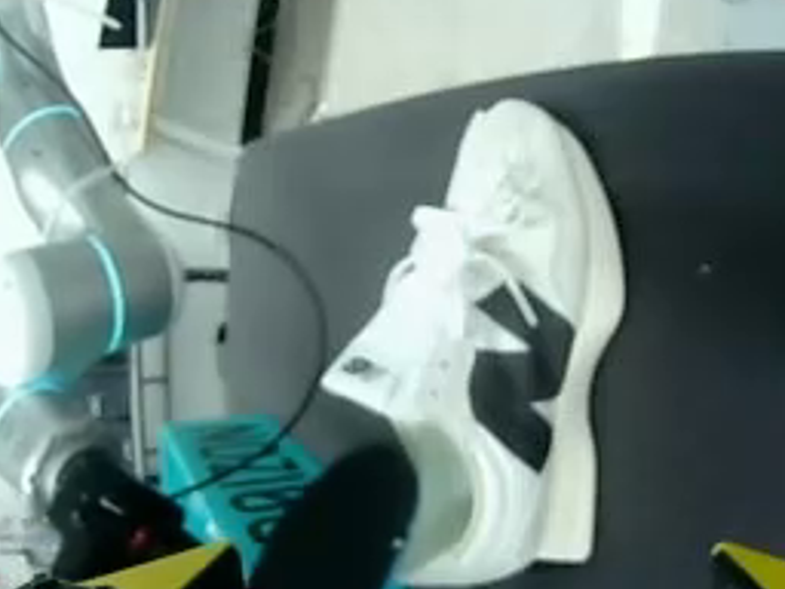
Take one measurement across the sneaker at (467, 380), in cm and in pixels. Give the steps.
True size: about 28.5 cm
Edge pixels: (442, 587), (503, 100)
Size in pixels = sqrt((503 - 442)^2 + (587 - 100)^2) = 491 px
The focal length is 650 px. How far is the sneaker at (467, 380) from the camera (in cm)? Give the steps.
Depth = focal length * true size / size in pixels = 650 * 28.5 / 491 = 37.7 cm
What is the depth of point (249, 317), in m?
0.93
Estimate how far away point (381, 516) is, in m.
0.32
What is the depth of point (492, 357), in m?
0.34
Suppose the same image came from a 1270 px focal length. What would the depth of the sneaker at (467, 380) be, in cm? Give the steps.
Depth = focal length * true size / size in pixels = 1270 * 28.5 / 491 = 73.7 cm
